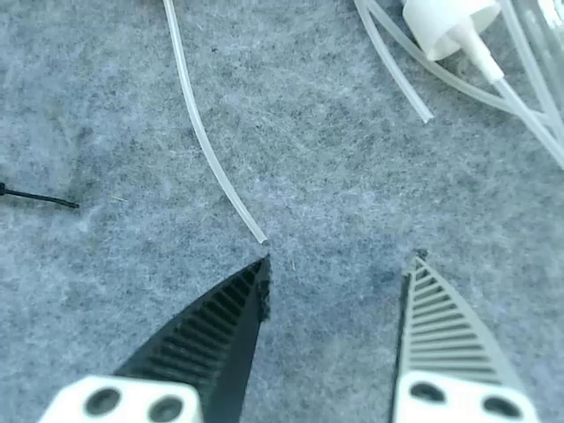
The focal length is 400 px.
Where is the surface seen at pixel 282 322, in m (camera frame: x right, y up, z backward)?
(0.000, -0.038, -0.134)

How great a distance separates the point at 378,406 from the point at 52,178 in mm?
139

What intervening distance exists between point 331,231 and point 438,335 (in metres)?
0.049

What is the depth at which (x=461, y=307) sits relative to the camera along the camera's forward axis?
10.2 centimetres

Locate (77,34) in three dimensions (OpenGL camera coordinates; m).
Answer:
(-0.076, 0.065, -0.148)

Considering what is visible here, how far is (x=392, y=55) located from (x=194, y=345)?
108mm

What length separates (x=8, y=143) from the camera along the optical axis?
5.94 inches

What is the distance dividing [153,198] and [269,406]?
0.081 metres

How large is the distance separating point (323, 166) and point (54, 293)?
4.24 inches

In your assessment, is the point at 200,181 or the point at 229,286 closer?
the point at 229,286

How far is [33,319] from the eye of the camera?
0.481ft

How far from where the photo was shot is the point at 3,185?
149mm

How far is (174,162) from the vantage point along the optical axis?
0.462 feet

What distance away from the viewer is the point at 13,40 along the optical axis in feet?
0.500

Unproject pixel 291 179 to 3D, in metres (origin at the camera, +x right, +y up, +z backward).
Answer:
(0.003, 0.011, -0.135)

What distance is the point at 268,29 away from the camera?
13.8cm

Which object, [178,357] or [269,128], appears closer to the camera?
[178,357]

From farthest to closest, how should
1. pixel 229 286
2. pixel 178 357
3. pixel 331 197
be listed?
pixel 331 197, pixel 229 286, pixel 178 357

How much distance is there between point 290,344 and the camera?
13.3cm

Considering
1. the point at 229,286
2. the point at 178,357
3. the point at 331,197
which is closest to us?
the point at 178,357

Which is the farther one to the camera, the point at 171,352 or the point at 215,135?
the point at 215,135

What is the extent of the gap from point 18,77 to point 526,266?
191 millimetres

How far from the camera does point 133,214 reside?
0.142 m
